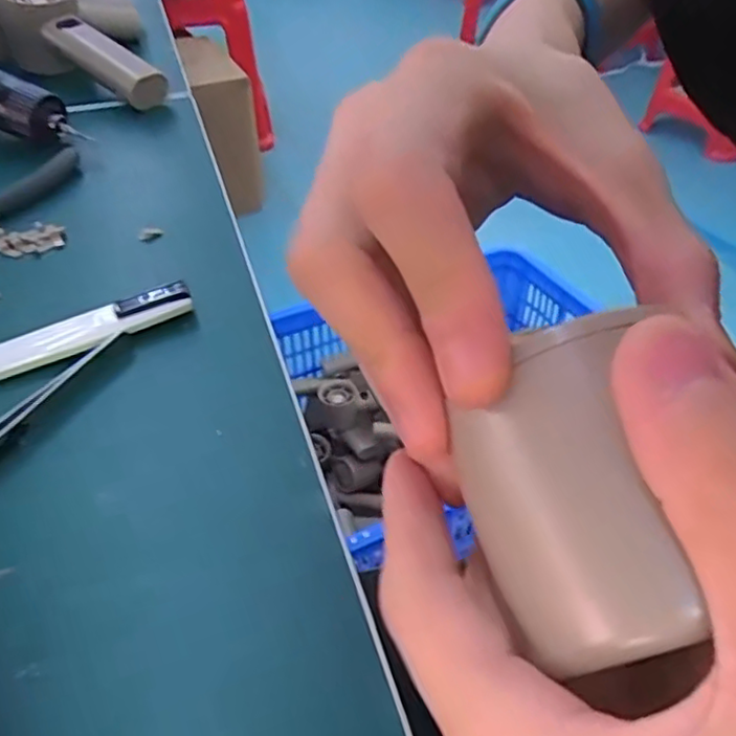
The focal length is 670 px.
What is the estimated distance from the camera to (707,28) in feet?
0.964

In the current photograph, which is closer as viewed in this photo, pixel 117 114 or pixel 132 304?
pixel 132 304

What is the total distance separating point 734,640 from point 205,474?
0.612 feet

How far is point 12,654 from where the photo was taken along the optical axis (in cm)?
18.4

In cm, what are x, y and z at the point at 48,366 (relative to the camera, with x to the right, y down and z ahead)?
(-13.0, 0.0, 26.9)

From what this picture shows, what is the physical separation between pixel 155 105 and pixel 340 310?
395 millimetres

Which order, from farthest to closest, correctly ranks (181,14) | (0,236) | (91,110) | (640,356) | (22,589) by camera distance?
(181,14) > (91,110) > (0,236) > (22,589) > (640,356)

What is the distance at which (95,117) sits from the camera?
45.0cm

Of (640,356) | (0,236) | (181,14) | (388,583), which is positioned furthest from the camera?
(181,14)

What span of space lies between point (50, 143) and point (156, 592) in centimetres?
32.2

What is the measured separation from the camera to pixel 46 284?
1.032 feet

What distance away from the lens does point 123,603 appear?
7.97 inches

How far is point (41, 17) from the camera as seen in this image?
0.475 m

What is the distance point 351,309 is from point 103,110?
15.81 inches

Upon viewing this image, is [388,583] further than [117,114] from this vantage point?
No

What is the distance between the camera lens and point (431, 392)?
141mm

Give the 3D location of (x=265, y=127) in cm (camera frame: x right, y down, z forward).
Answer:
(-28.0, -65.6, 183.2)

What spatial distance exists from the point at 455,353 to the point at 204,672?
127 mm

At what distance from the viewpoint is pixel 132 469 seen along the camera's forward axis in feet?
0.796

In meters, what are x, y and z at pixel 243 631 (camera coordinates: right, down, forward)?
(-0.038, 0.080, 0.202)

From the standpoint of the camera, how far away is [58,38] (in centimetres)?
47.7

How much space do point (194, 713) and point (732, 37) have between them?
1.056ft

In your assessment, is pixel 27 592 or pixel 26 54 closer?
pixel 27 592
